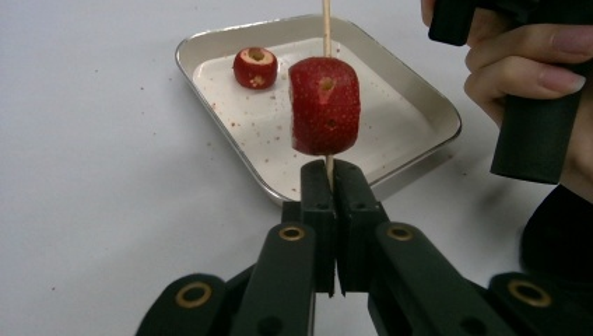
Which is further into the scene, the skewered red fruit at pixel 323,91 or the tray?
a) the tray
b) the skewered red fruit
a)
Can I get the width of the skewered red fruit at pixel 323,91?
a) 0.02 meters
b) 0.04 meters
a)
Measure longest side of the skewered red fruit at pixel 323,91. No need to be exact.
0.03 meters
